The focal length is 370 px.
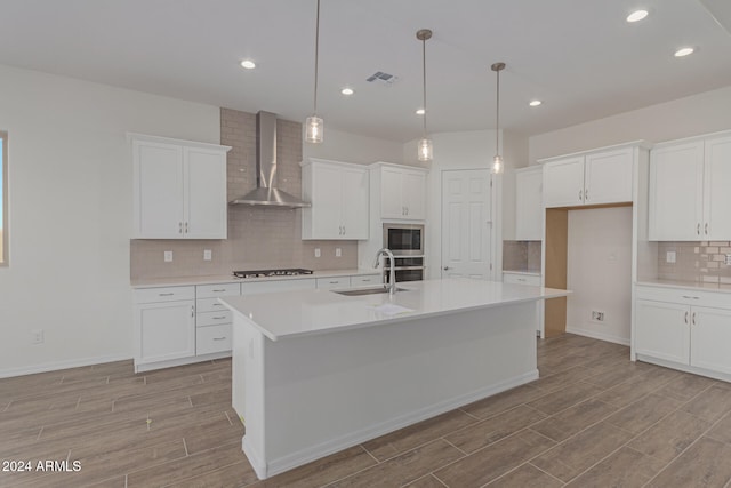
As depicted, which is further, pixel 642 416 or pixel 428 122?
pixel 428 122

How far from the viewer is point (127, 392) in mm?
3182

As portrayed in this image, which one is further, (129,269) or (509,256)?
(509,256)

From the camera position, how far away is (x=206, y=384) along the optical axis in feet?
11.0

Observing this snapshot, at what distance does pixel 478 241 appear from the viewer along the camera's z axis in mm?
5355

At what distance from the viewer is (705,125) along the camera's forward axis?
156 inches

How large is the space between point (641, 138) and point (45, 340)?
6894mm

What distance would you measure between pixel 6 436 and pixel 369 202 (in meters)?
4.21

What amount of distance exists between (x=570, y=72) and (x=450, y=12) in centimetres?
164

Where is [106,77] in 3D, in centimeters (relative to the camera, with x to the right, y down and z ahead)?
(-256, -165, 366)

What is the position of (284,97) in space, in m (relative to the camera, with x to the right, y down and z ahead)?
(-0.91, -1.65, 4.16)

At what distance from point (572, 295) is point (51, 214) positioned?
635 centimetres

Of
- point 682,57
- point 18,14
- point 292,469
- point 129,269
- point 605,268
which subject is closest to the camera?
point 292,469

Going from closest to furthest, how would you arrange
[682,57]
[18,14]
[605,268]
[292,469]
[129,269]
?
[292,469] < [18,14] < [682,57] < [129,269] < [605,268]

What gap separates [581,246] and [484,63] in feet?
10.2

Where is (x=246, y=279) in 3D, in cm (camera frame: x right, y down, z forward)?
(-131, 39, 407)

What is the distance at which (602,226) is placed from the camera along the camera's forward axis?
16.1ft

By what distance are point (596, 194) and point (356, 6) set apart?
3496 millimetres

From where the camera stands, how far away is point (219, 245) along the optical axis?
14.9 ft

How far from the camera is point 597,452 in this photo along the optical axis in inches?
91.9

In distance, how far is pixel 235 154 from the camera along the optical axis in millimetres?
4621

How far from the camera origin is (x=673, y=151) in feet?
12.9

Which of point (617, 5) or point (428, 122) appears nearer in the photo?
point (617, 5)
